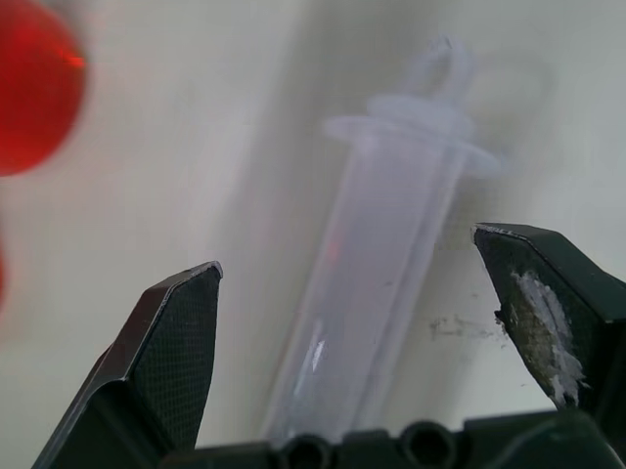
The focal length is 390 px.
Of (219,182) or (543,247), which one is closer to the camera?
(543,247)

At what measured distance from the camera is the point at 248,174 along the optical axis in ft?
0.51

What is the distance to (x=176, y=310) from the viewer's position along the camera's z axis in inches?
3.01

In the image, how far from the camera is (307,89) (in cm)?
15.0

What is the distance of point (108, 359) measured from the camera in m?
0.06

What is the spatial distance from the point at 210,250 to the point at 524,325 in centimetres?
11.3

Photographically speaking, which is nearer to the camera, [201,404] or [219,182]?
[201,404]

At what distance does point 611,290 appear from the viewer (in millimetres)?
62

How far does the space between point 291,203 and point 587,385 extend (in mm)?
105

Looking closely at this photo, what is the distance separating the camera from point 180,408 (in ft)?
0.24

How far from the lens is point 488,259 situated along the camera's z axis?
0.310ft

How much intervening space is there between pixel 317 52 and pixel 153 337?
12.6 cm

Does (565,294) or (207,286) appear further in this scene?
(207,286)

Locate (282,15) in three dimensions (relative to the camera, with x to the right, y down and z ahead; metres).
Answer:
(-0.011, -0.089, 0.156)

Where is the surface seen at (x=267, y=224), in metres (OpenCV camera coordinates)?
(-0.016, -0.004, 0.149)

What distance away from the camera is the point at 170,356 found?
71 mm

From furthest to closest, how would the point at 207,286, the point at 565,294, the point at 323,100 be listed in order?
the point at 323,100
the point at 207,286
the point at 565,294

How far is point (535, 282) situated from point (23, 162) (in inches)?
8.42

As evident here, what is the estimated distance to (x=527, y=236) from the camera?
0.08 m

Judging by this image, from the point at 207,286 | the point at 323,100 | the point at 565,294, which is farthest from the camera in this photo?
the point at 323,100

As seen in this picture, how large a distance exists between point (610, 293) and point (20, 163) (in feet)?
0.74

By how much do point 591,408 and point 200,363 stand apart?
2.87 inches

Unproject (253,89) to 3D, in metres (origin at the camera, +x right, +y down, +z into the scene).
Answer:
(-0.022, -0.059, 0.157)
